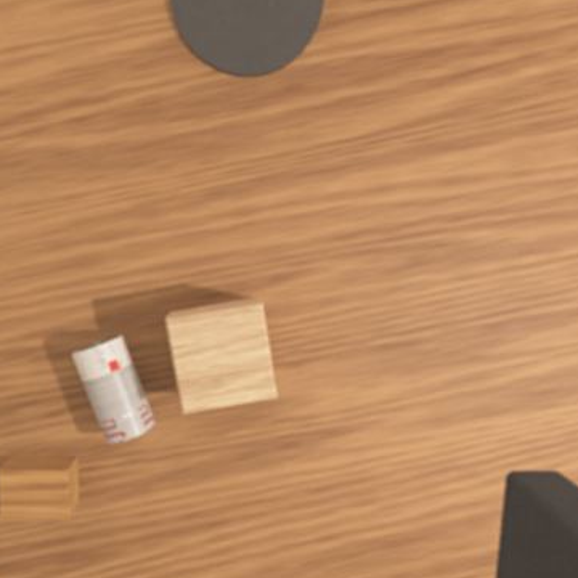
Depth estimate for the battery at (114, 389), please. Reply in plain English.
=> I'd estimate 0.347 meters.
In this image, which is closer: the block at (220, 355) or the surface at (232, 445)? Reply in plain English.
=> Looks like the block at (220, 355).
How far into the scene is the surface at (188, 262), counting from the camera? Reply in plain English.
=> Around 0.383 meters.
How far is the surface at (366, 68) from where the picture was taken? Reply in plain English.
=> Depth: 0.395 meters.
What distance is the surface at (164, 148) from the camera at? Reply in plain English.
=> The depth is 0.379 meters.
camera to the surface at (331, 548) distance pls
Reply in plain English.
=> About 0.404 meters.
